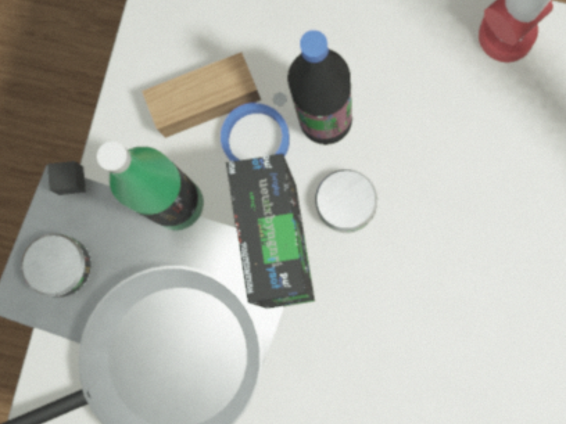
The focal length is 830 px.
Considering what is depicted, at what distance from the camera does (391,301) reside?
1121mm

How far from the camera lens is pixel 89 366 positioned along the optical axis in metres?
1.112

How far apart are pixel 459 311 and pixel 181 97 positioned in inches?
18.77

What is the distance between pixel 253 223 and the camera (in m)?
0.950

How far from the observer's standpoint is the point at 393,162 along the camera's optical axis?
3.773 ft

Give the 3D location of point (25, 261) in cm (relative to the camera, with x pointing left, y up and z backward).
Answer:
(34.1, -6.6, -114.0)

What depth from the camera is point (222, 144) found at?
3.779ft

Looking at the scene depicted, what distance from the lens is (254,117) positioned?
117.9cm

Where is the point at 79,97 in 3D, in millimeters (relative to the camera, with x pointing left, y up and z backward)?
(456, 258, -1924)

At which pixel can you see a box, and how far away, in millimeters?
(269, 232), 947 millimeters

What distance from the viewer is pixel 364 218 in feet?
3.630

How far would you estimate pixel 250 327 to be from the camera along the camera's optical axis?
1.102m

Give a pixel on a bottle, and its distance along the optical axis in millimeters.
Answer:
[321, 90], 953 millimeters
